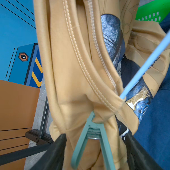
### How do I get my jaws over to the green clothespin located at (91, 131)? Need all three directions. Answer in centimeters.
Left 0.5 cm, up 0.9 cm and back 0.1 cm.

